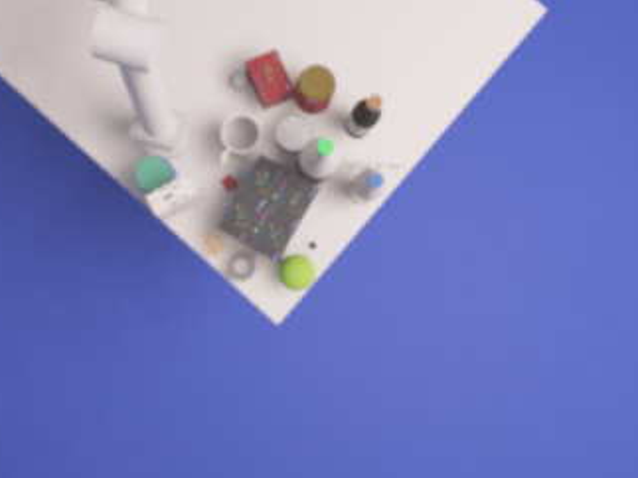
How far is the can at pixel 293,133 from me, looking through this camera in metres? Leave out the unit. 1.39
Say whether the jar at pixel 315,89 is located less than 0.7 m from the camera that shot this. nope
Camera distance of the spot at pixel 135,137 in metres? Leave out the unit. 1.28
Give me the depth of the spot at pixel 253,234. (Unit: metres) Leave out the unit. 1.32
